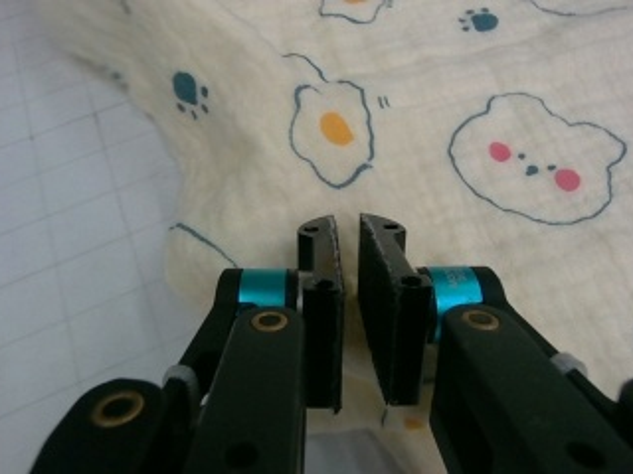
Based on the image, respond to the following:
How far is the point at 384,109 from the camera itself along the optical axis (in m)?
0.157

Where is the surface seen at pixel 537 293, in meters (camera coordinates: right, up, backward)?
(0.062, -0.016, -0.123)

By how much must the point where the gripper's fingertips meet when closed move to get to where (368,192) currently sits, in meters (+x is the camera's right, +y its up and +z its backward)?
(0.012, 0.021, -0.028)

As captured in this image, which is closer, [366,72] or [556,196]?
[556,196]

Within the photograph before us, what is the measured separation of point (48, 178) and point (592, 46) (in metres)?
0.210

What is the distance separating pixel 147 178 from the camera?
0.146 m

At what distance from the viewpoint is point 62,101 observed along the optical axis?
16.5cm

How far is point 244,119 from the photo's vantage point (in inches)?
5.43

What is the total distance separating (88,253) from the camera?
13.3 cm

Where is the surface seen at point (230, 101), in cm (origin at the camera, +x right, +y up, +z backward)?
(-2.9, 4.6, -14.3)

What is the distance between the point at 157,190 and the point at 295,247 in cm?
6.0

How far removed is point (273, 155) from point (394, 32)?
88mm

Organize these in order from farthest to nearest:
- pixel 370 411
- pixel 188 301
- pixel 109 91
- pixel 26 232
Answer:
pixel 109 91
pixel 26 232
pixel 188 301
pixel 370 411

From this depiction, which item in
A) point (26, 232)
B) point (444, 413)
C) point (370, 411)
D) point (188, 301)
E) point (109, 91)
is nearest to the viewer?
point (444, 413)

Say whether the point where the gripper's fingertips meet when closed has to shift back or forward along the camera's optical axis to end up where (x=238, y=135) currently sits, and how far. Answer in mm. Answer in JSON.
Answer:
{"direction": "forward", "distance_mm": 24}

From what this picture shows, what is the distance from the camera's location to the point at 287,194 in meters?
0.123

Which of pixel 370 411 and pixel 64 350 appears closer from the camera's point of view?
pixel 370 411

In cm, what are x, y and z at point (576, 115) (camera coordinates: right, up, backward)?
(9.2, 4.3, -15.4)

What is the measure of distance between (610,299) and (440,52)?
4.25 inches

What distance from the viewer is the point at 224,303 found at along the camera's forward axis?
0.264 feet

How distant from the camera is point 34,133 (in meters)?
0.158

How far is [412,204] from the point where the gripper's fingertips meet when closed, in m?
0.040

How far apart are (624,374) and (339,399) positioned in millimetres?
82

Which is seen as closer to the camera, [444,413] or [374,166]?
[444,413]

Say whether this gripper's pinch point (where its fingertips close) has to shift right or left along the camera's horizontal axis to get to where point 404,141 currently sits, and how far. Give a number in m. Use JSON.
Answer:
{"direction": "right", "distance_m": 0.025}

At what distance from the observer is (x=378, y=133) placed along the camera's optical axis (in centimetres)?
15.2

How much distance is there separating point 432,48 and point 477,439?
0.504 feet
